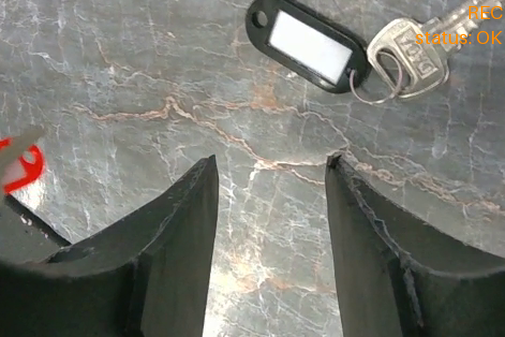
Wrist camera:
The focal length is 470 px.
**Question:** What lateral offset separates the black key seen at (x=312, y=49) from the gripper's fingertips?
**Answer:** right: 1.4 centimeters

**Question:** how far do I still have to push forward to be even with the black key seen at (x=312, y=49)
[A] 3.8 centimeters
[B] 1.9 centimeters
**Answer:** [A]

